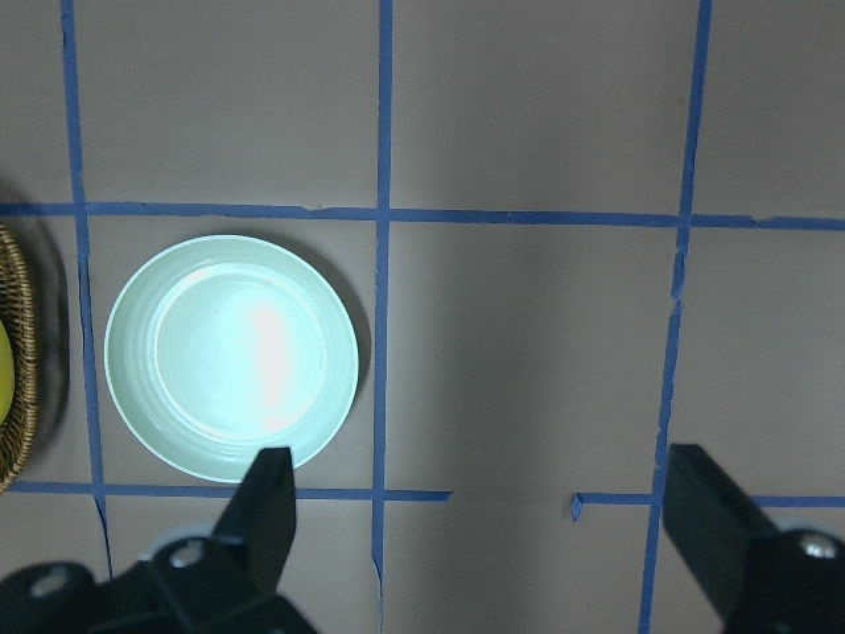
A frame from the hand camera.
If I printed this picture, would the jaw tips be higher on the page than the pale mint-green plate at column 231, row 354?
No.
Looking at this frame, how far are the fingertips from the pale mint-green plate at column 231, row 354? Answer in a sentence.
The Euclidean distance from the gripper fingertips to the pale mint-green plate at column 231, row 354 is 385 mm.
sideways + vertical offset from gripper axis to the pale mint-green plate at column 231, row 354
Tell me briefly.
You'd move 183 mm to the left and 64 mm down.
